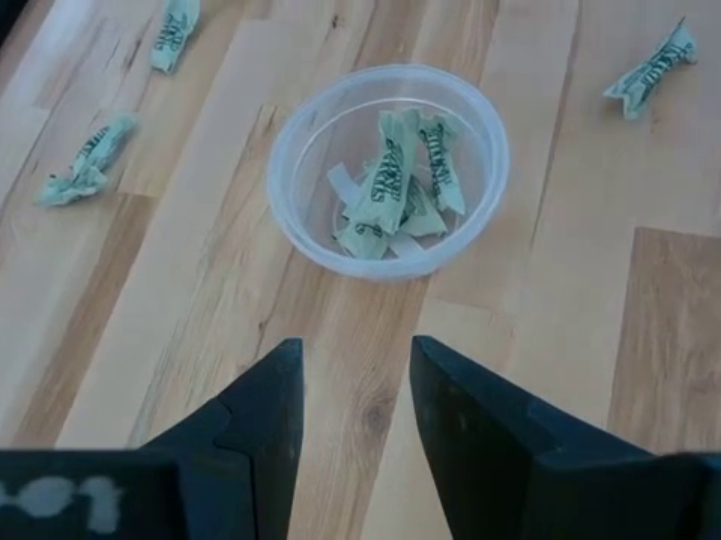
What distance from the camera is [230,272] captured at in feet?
0.895

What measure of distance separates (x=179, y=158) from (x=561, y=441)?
0.301m

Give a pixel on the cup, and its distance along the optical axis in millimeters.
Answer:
[388, 170], 238 millimeters

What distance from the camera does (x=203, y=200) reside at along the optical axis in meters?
0.294

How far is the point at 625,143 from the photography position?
0.258 metres

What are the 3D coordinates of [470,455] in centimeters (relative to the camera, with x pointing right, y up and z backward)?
(1.7, -2.9, -7.6)

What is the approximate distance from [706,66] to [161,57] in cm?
32.9

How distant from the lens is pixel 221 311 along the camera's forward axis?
0.870 feet

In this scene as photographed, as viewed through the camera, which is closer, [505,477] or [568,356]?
[505,477]

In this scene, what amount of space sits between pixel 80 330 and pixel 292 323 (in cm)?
13.4

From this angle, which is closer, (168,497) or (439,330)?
(168,497)

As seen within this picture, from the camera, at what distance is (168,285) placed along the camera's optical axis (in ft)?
0.908

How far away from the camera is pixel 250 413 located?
0.068 m

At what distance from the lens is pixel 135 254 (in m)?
0.290

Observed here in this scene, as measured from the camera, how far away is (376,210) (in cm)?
23.8

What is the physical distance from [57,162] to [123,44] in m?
0.109

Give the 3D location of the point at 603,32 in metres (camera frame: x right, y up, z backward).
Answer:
(0.135, 0.133, -0.284)

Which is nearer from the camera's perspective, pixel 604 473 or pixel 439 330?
pixel 604 473
